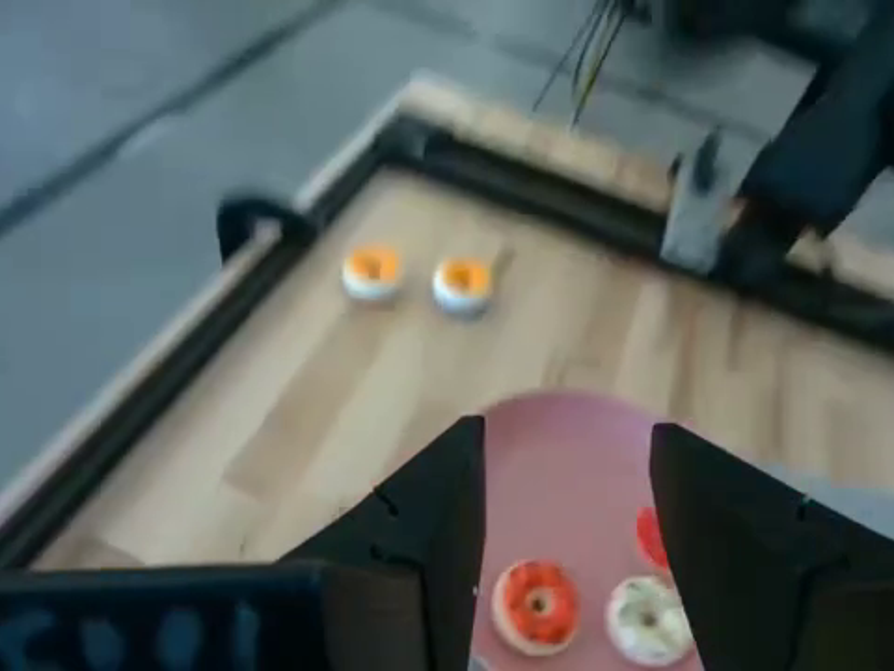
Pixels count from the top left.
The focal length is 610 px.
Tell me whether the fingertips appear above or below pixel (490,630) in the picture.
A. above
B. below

A

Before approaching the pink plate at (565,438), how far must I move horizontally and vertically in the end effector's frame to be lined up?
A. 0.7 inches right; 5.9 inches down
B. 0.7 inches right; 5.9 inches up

A

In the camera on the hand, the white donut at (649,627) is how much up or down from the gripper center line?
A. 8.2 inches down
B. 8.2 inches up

A

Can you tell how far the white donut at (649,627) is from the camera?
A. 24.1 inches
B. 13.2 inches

B

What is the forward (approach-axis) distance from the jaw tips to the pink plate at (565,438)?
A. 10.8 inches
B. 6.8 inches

A

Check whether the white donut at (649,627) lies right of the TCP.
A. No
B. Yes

B

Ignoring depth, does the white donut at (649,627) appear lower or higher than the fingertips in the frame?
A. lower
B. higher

A

